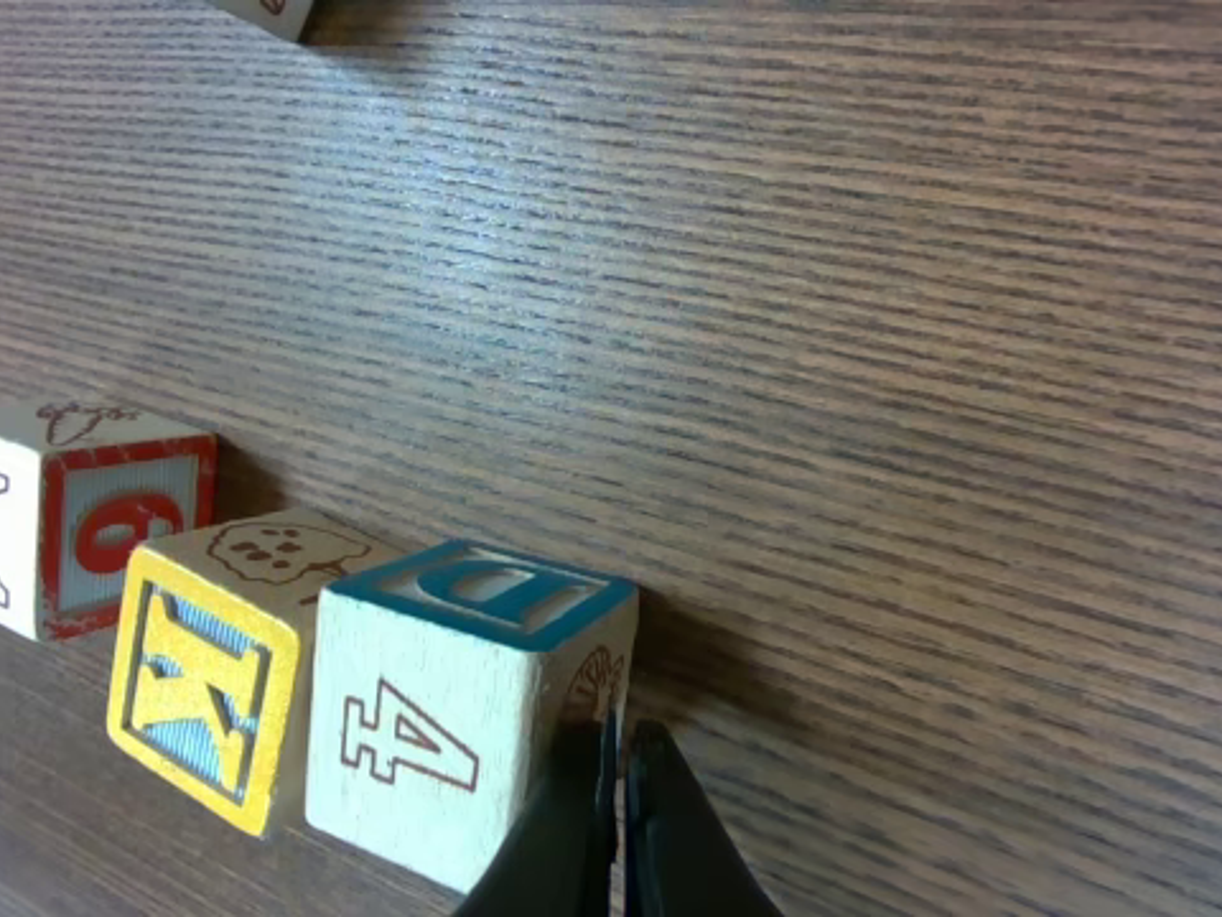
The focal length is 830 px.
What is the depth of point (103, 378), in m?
0.147
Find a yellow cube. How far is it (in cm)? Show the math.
Location: (222, 589)
Edges: (175, 785), (282, 512)
Apparent size = sqrt((282 - 175)^2 + (785 - 512)^2) = 293 px
Actual size: about 3.9 cm
Depth = focal length * actual size / apparent size = 830 * 3.9 / 293 = 11.0 cm
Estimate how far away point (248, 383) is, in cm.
13.4
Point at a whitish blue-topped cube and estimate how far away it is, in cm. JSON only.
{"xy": [477, 635], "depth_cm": 8.5}
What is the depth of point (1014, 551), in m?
0.092
